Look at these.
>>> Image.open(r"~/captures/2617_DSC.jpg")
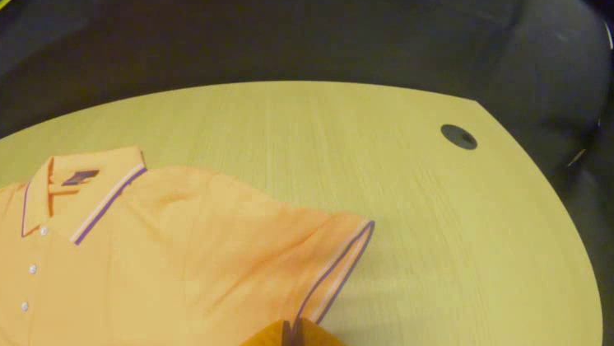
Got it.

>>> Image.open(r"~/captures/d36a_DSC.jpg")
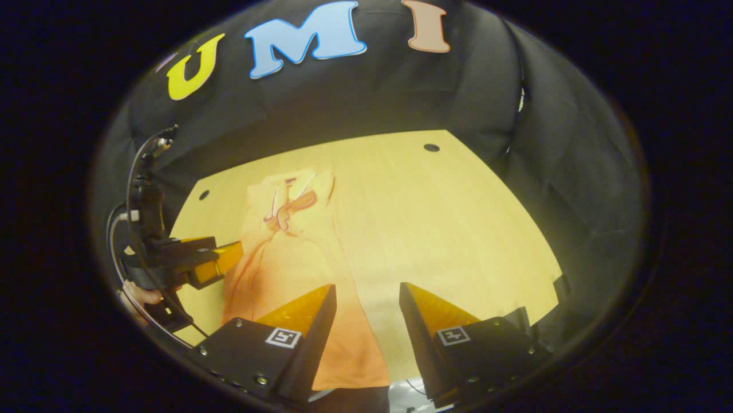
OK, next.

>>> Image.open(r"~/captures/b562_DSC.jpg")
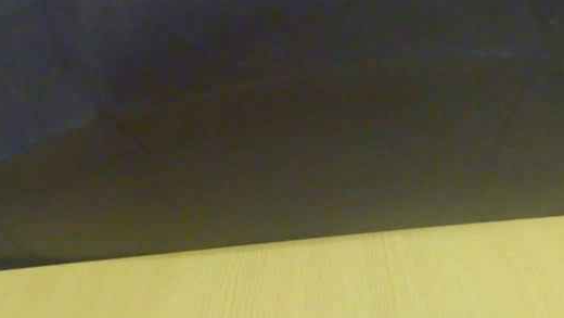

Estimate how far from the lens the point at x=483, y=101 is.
228 mm
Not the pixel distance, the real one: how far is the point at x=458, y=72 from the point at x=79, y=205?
362 mm
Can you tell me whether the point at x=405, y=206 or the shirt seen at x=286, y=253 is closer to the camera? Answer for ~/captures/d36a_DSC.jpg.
the shirt seen at x=286, y=253
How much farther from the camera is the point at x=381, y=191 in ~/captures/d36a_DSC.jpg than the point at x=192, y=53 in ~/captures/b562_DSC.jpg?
204 mm
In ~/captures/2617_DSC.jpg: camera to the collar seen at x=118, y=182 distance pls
209 mm
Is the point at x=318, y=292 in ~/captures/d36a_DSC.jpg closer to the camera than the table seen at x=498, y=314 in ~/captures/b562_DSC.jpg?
yes
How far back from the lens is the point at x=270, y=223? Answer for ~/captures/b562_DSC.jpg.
319 mm
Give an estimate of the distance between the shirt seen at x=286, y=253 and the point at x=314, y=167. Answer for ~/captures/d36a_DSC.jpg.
315 mm
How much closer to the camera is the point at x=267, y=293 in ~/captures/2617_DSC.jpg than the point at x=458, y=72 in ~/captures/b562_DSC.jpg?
71 mm
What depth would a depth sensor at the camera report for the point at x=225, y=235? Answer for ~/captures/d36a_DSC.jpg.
357 mm
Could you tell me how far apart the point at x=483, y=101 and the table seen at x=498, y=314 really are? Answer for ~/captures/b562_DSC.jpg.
189 mm
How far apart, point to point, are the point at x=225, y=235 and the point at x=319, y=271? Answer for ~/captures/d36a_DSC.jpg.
286 mm
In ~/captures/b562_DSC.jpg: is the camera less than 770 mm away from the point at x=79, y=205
yes
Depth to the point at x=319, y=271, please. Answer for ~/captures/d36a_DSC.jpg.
299 mm
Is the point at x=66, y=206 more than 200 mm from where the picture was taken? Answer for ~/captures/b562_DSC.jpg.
yes
